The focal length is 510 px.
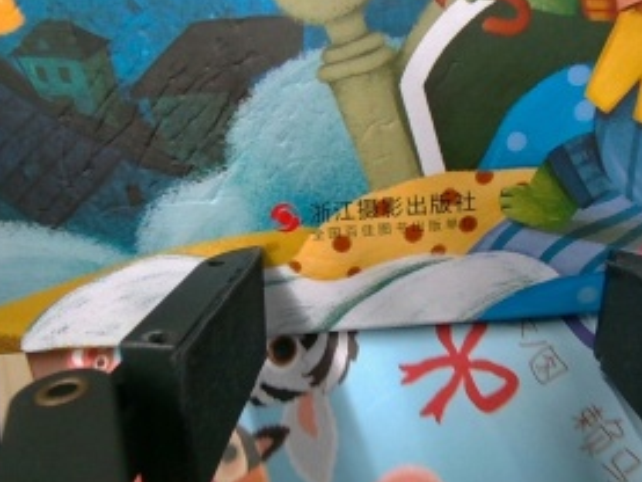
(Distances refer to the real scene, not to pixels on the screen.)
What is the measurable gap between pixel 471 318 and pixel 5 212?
9.8 centimetres

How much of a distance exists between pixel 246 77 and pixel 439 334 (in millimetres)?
66

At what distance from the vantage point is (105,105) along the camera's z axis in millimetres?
99

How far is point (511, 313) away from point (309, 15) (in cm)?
7.1

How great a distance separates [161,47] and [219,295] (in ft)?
0.156

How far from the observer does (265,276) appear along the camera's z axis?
108 millimetres

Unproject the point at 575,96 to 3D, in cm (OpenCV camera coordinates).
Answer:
(4.7, -2.7, 8.8)

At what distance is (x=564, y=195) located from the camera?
94 millimetres

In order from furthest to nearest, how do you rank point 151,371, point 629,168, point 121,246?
1. point 121,246
2. point 629,168
3. point 151,371

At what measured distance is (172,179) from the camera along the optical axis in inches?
4.00

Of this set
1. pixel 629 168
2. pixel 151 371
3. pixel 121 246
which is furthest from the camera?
pixel 121 246

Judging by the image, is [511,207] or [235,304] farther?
[511,207]

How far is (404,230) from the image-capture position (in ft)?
0.384

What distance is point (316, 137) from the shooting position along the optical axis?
9.5 centimetres

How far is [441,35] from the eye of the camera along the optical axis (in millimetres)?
88

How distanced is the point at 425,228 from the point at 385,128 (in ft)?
0.106

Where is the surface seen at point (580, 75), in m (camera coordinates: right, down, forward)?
(0.048, -0.031, 0.087)

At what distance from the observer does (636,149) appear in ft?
0.291

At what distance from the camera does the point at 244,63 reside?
0.094m

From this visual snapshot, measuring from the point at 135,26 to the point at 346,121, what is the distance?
42mm

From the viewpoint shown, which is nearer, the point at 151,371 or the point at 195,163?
the point at 151,371

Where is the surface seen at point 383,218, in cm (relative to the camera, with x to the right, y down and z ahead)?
(1.3, -0.5, 10.3)

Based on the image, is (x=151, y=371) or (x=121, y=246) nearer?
(x=151, y=371)
